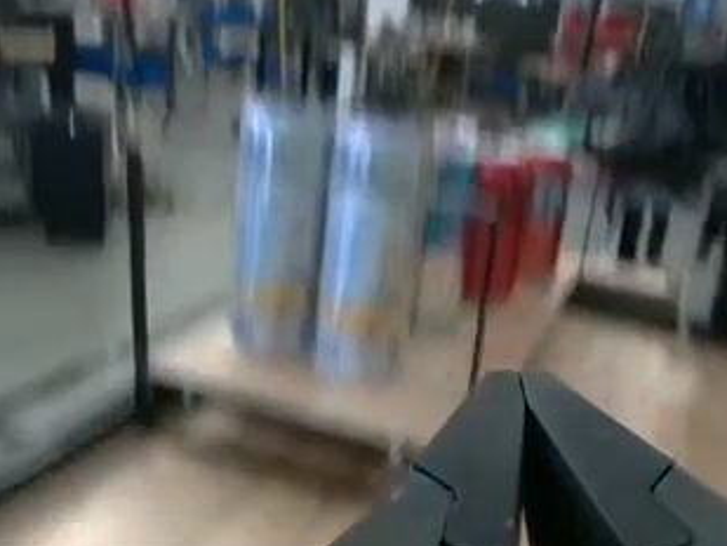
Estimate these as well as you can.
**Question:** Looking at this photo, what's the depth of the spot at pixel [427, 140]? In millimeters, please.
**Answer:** approximately 429 millimeters

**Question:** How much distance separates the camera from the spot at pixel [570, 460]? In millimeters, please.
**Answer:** approximately 75 millimeters

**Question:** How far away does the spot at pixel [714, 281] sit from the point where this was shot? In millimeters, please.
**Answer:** approximately 727 millimeters

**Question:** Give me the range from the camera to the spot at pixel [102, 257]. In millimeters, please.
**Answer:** approximately 3441 millimeters

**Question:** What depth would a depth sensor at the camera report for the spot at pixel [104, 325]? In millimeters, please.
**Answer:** approximately 2746 millimeters

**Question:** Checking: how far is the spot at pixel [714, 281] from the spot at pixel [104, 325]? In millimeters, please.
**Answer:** approximately 2371 millimeters

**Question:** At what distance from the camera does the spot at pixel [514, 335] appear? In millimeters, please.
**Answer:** approximately 562 millimeters

